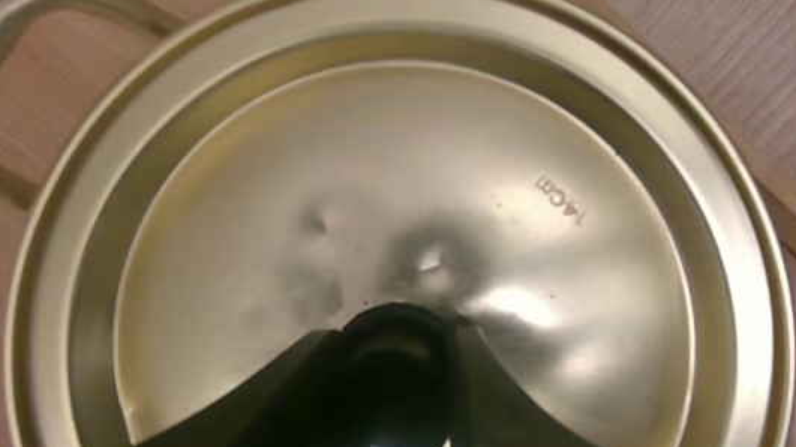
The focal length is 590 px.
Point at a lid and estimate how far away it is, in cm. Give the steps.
Location: (439, 138)
Opposite edges: (37, 205), (783, 278)
Apparent span = √((783 − 37)² + (278 − 205)²) = 750 px
True span ≈ 16.5 cm
Distance = focal length × true span / apparent span = 590 × 16.5 / 750 = 13.0 cm
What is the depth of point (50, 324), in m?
0.128
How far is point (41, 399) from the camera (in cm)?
12.7
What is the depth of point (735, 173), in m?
0.131
